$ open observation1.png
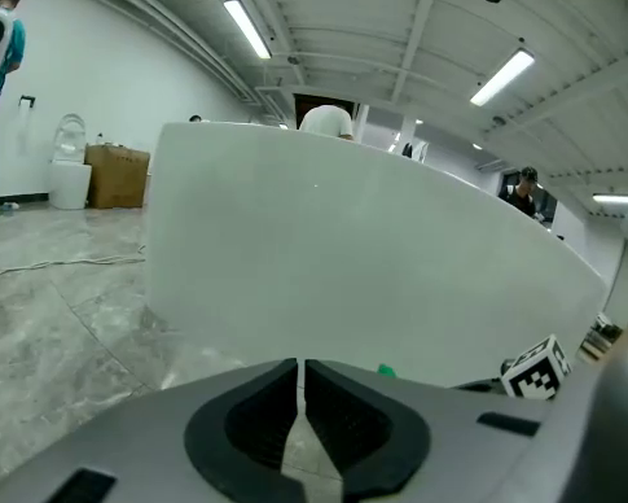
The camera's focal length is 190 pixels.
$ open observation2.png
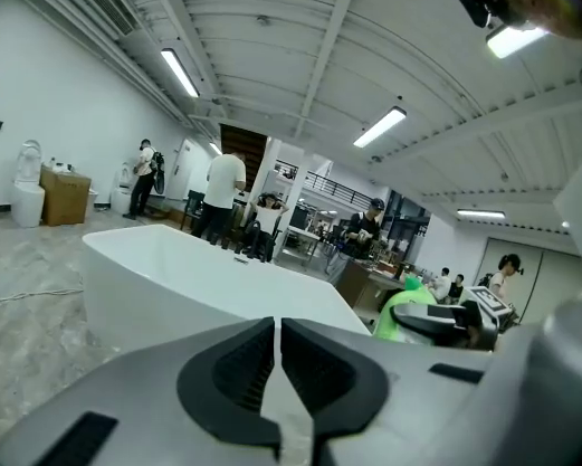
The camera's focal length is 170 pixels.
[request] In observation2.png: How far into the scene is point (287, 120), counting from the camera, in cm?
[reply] 324.8 cm, roughly.
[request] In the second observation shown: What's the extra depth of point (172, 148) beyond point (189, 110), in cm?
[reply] 64.2 cm behind.
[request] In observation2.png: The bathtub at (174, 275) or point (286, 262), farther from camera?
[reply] Point (286, 262) sits farther back.
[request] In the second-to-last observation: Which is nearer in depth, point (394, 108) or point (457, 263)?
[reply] It's point (457, 263).
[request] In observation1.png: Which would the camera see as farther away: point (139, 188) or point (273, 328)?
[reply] Point (139, 188) is further.
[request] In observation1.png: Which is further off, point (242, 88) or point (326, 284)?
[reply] Point (242, 88) is the more distant one.
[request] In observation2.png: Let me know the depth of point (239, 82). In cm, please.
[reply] 227.8 cm.
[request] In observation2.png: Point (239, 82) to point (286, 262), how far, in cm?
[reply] Estimated: 363.5 cm.
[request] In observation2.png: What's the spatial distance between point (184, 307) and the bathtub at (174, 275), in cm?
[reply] That's roughly 75.9 cm.
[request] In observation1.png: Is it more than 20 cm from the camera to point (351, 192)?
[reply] yes
